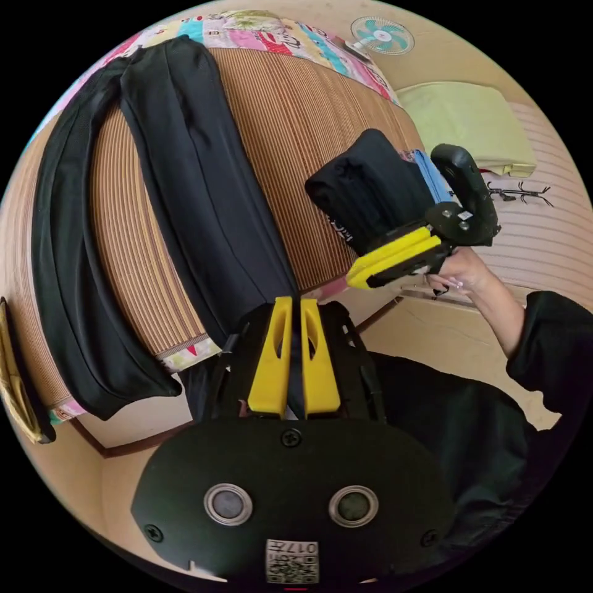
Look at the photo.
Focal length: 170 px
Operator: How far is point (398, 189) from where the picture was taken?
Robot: 27.0cm
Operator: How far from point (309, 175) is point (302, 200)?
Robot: 6.6cm
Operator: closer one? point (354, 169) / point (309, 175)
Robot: point (354, 169)
